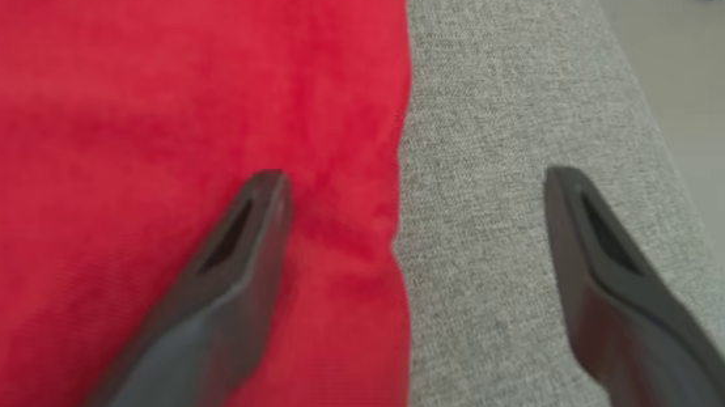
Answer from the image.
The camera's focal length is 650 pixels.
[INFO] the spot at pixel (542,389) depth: 14 cm
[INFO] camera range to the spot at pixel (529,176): 16 cm
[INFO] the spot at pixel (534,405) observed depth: 14 cm
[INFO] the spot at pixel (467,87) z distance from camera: 16 cm
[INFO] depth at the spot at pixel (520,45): 17 cm
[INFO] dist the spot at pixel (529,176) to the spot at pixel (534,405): 5 cm
